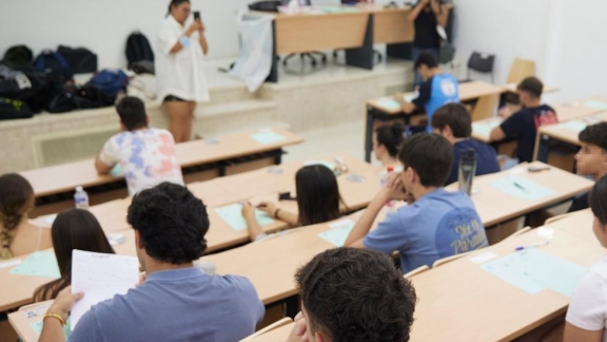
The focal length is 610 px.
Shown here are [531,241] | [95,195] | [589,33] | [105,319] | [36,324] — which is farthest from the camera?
[589,33]

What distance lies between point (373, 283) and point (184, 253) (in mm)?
838

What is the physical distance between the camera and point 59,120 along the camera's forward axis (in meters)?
6.09

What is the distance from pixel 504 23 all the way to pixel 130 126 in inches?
239

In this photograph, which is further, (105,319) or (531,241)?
(531,241)

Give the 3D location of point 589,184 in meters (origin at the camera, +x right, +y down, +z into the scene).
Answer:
(1.78, 0.08, 3.75)

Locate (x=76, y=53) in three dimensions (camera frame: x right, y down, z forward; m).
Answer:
(-2.69, -1.39, 7.37)

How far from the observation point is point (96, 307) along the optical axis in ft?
5.92

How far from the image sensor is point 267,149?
15.3 ft

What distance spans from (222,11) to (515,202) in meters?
6.05

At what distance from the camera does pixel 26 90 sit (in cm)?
608

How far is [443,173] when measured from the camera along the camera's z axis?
259cm

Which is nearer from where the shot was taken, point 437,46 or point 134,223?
point 134,223

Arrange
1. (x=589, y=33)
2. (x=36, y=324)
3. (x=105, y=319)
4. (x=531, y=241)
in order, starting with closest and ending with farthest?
(x=105, y=319) < (x=36, y=324) < (x=531, y=241) < (x=589, y=33)

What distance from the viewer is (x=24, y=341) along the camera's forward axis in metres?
2.14

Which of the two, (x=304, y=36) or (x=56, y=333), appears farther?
(x=304, y=36)

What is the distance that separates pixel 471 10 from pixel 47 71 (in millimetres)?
5695

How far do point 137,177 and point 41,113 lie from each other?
291cm

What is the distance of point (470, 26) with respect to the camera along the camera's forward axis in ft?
28.9

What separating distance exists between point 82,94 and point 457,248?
5.00 metres

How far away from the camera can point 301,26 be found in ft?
24.3

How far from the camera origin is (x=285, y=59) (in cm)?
843

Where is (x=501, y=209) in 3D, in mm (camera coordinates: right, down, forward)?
(1084, 211, 3327)
